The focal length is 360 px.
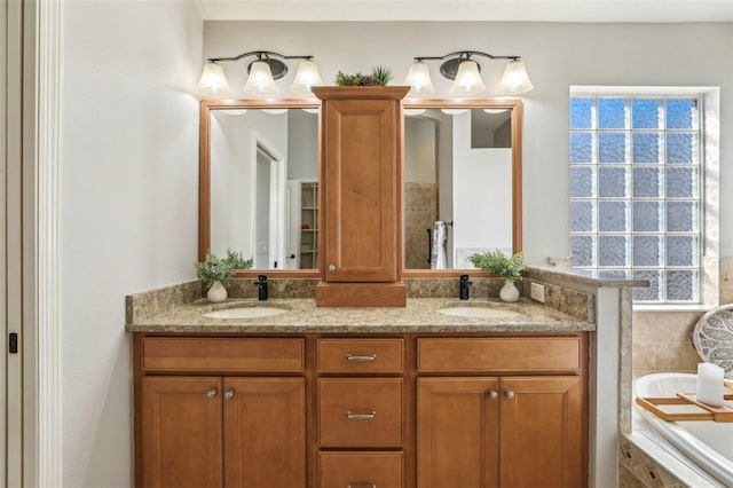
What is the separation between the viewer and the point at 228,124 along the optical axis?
2.02 meters

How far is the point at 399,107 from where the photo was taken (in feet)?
5.82

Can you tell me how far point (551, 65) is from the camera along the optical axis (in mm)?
2012

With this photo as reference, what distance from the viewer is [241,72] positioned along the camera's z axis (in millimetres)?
2027

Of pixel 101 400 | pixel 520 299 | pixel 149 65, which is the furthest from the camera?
pixel 520 299

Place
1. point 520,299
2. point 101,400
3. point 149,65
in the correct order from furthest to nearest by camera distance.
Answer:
1. point 520,299
2. point 149,65
3. point 101,400

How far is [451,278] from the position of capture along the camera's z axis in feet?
6.46

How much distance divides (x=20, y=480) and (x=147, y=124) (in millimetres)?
1256

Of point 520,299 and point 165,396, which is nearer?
point 165,396

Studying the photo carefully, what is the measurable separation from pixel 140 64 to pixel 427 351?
161cm

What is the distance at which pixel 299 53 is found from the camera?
2.03 m

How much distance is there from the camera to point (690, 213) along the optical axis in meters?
2.04

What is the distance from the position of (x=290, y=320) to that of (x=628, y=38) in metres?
2.36

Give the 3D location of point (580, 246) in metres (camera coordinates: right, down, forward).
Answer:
(1.23, 0.02, 2.07)

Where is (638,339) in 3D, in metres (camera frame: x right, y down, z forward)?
(1.44, 0.51, 1.92)

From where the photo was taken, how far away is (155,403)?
4.51ft

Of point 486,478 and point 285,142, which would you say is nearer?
point 486,478

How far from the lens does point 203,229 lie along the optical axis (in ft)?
6.48

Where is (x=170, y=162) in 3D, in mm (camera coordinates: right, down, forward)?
(-912, -380, 1676)

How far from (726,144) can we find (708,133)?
0.35 feet

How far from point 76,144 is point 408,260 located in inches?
58.1

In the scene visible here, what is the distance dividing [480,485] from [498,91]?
186 centimetres

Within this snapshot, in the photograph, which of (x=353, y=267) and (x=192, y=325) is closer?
(x=192, y=325)
